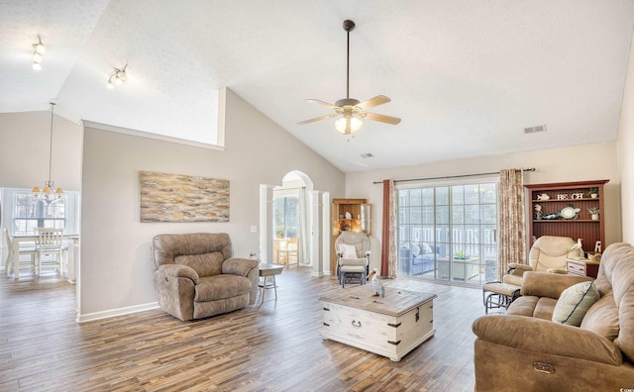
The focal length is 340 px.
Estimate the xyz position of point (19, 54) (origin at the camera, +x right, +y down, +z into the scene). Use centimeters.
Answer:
(-396, -188, 449)

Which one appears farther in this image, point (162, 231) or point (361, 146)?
point (361, 146)

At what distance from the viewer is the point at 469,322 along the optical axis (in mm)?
4203

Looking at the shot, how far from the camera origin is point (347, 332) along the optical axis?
3461 millimetres

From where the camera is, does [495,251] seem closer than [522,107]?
No

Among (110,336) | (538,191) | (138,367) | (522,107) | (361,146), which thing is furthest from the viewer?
(361,146)

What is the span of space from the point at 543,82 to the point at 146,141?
527 centimetres

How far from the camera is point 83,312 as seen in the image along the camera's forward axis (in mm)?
4227

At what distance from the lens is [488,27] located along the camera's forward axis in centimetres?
343

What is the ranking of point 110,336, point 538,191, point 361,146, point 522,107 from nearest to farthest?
point 110,336 < point 522,107 < point 538,191 < point 361,146

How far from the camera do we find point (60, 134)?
330 inches

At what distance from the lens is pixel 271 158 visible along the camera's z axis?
653cm

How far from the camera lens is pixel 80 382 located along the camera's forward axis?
8.93 ft

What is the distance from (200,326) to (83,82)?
488 centimetres

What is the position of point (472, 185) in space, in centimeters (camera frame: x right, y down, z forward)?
(300, -20, 653)

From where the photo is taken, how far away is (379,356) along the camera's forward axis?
3.18 metres

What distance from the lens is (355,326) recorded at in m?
3.41

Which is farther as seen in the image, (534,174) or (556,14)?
(534,174)

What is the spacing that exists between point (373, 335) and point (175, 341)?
6.89 feet

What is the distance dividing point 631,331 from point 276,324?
3337 mm

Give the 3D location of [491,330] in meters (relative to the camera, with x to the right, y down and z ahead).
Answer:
(1.09, 0.84, 2.12)

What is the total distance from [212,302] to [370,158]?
440 centimetres

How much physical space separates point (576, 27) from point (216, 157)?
191 inches
